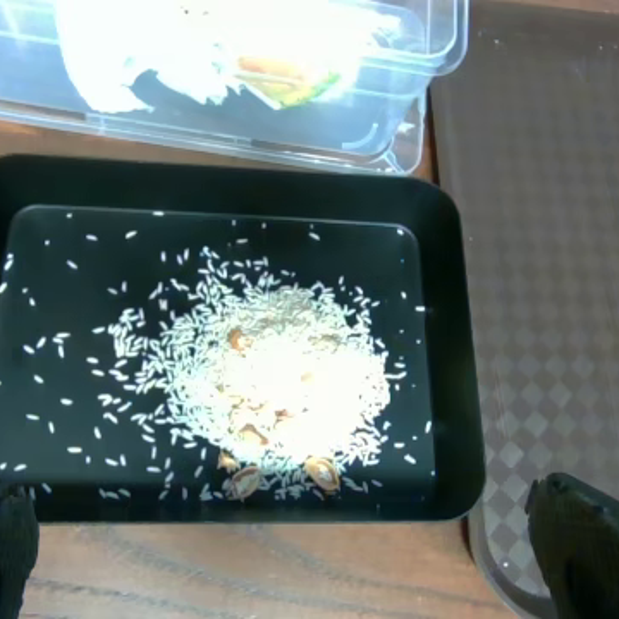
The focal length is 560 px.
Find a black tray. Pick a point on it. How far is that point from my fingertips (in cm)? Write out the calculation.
Where the fingertips would meet: at (271, 508), depth ~ 9.5 cm
Black tray: at (42, 200), depth ~ 32.7 cm
Ahead = object depth - fingertip depth = 32.7 - 9.5 = 23.2 cm
Right of the fingertips ~ -13.7 cm
Down from the fingertips ~ -9.8 cm
Total distance = sqrt(ahead**2 + right**2 + down**2) = sqrt(23.2**2 + (-13.7)**2 + (-9.8)**2) = 28.7 cm
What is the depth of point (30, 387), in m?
0.300
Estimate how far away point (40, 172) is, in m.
0.310
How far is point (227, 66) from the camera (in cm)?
29.7
